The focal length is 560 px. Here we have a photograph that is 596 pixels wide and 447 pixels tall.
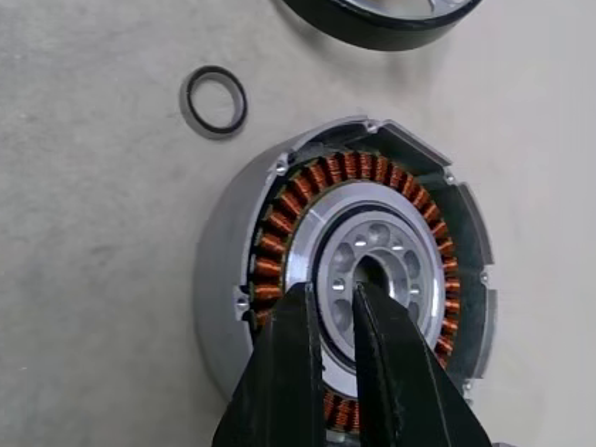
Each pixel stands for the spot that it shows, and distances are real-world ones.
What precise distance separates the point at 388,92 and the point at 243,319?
4.09 inches

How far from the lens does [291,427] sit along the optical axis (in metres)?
0.065

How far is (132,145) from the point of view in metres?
0.136

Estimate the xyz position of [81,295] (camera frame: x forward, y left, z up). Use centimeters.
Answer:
(12.2, 4.8, -1.6)

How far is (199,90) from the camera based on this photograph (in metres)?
0.149

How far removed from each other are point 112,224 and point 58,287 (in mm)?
19

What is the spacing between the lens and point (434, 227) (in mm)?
160

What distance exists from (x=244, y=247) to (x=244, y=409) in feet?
0.182

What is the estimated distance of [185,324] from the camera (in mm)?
135

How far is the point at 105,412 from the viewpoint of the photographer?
0.398 ft

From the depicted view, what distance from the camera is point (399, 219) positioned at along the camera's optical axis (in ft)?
0.491

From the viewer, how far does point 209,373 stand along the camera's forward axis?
0.446 feet

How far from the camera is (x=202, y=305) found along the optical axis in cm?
13.4

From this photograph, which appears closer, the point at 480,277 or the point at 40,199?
the point at 40,199

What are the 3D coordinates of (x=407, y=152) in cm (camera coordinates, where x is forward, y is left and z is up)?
(15.9, -3.1, 2.0)

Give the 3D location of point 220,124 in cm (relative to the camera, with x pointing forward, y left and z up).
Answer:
(15.1, 2.1, 2.7)

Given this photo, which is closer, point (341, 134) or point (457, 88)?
point (341, 134)

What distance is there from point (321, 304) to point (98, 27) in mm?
87

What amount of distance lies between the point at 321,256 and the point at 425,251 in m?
0.034
